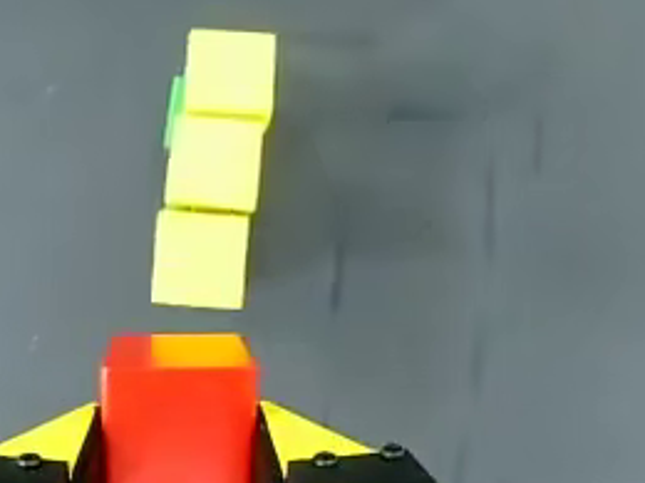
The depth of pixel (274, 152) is 26.0 cm.
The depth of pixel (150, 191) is 25.0 cm.
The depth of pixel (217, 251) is 16.9 cm.
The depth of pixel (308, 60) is 26.3 cm.
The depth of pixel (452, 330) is 27.5 cm.
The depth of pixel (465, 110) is 27.6 cm.
